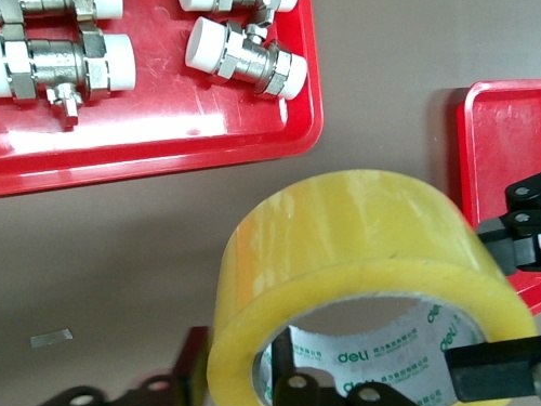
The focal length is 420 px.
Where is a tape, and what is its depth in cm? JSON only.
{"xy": [374, 236], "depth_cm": 11.8}
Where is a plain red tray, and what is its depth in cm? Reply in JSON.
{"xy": [180, 122], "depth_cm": 37.5}
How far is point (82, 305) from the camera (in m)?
0.343
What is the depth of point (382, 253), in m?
0.113
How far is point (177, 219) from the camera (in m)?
0.378
